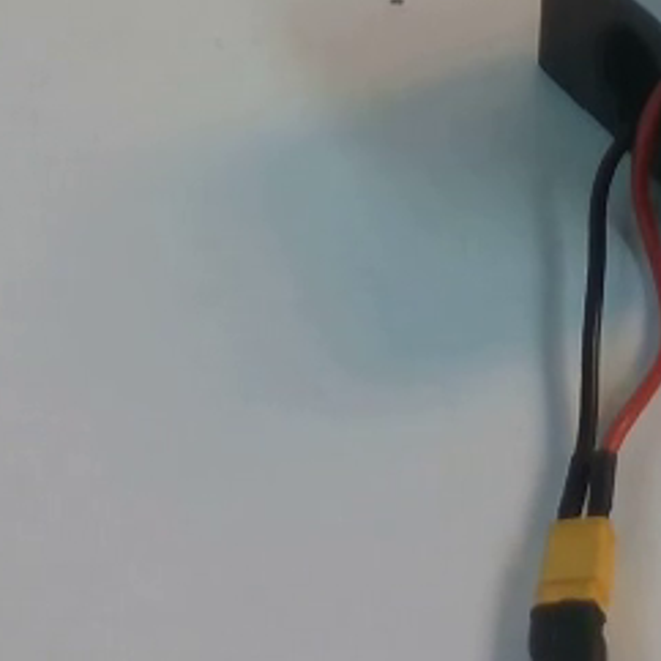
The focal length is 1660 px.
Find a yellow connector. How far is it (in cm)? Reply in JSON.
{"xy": [577, 558], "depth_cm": 24.7}
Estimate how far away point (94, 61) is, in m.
0.361
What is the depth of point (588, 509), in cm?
25.6
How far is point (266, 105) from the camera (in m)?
0.343
